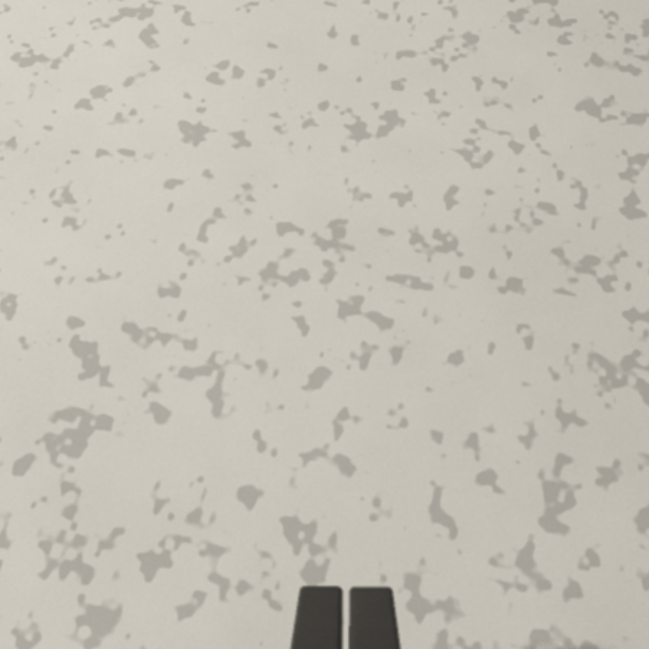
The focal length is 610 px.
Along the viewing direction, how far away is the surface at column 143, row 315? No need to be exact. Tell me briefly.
Looks like 168mm.
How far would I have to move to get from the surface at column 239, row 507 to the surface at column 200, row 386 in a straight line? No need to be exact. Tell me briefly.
I'd say 33mm.
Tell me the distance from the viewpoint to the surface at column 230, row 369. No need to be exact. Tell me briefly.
Depth: 162mm.
